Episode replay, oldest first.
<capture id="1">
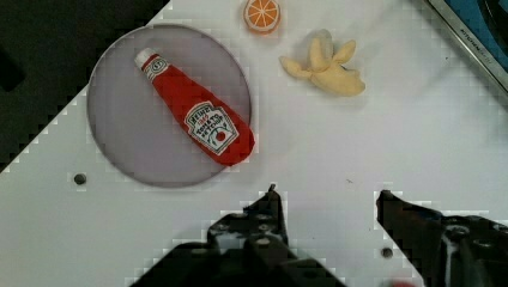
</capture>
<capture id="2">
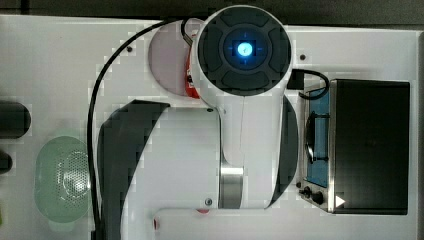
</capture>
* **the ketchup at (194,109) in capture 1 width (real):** 6 cm
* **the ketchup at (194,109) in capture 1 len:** 22 cm
